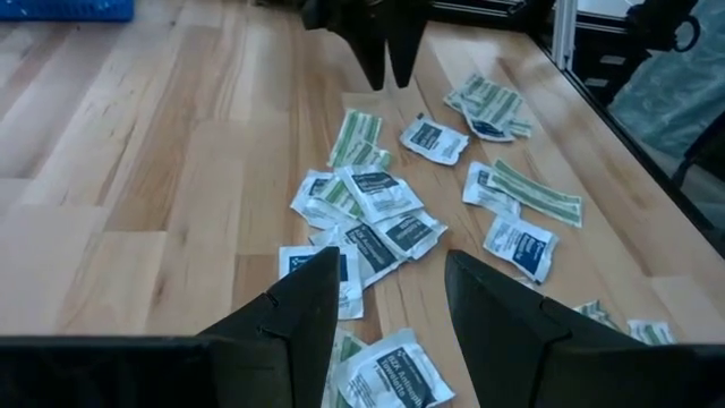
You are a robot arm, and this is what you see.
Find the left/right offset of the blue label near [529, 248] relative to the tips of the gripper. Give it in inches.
right 4.6 inches
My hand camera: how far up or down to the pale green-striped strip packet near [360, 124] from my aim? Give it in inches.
up 0.4 inches
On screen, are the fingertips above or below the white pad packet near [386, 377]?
above
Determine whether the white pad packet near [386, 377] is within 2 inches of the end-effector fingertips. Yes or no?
no
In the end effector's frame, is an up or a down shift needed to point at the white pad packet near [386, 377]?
down
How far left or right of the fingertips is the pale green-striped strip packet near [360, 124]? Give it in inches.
left 0.6 inches
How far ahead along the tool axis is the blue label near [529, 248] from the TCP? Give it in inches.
6.2 inches
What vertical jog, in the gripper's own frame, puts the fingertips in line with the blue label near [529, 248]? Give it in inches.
down 2.8 inches
